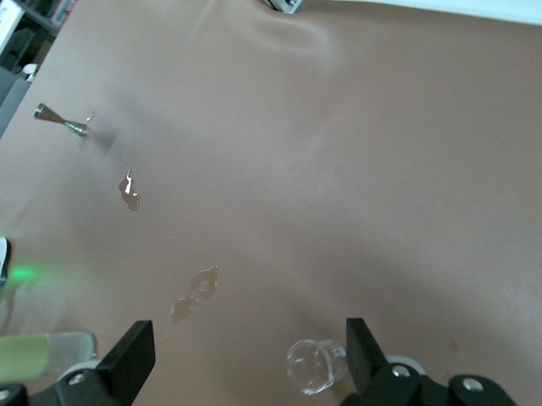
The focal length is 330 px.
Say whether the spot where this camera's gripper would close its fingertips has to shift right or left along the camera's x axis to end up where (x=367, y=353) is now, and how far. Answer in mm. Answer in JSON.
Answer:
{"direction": "right", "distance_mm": 45}

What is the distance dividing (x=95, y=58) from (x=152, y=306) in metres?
0.886

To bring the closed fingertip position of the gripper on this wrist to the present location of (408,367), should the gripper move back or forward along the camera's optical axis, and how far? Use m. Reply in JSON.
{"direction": "back", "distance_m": 0.059}

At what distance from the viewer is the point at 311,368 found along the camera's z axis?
1.293 feet

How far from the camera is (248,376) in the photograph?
43.7 centimetres

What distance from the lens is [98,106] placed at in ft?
3.058

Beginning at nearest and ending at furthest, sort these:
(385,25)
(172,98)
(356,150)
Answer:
(356,150) → (385,25) → (172,98)

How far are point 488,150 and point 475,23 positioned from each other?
0.558 ft

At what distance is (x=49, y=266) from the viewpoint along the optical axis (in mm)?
831

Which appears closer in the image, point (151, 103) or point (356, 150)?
point (356, 150)

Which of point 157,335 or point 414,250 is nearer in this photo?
point 414,250

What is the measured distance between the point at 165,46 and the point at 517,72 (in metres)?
0.747

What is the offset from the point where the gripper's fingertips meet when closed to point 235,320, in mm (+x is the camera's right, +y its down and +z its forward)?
(-44, 108, 310)

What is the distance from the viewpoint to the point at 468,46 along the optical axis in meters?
0.395

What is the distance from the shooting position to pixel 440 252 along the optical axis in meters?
0.352

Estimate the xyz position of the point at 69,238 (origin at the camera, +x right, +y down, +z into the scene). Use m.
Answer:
(-0.510, 0.085, 0.814)

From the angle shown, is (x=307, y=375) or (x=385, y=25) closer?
(x=307, y=375)

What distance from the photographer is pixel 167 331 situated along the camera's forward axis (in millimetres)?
541

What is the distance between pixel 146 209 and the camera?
668 millimetres

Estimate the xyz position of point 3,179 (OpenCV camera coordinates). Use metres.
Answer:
(-1.009, -0.092, 1.217)

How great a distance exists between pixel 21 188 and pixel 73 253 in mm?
510

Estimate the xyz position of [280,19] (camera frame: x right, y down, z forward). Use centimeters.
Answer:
(1.5, -34.0, 59.9)

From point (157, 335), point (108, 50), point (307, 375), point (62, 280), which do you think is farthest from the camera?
point (108, 50)

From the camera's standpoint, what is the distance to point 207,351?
0.486 m

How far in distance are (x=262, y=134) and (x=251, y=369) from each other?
13.94 inches

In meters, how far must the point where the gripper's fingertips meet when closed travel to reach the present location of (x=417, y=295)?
0.256

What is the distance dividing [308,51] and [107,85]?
2.209 feet
